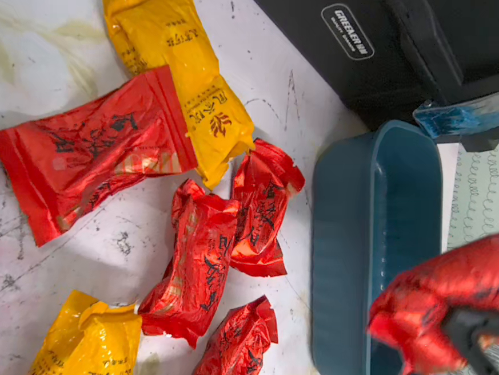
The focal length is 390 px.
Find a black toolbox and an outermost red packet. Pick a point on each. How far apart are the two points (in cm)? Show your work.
Black toolbox: pixel (424, 4), depth ≈ 25.1 cm
Outermost red packet: pixel (74, 157), depth ≈ 19.8 cm
Difference in the image plane ≈ 23.3 cm
Depth difference = 25.1 − 19.8 = 5.3 cm
Total distance = √(difference in the image plane² + depth difference²) = √(23.3² + 5.3²) = 23.9 cm
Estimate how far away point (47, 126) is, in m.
0.200
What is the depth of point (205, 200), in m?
0.241
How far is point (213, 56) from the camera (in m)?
0.239
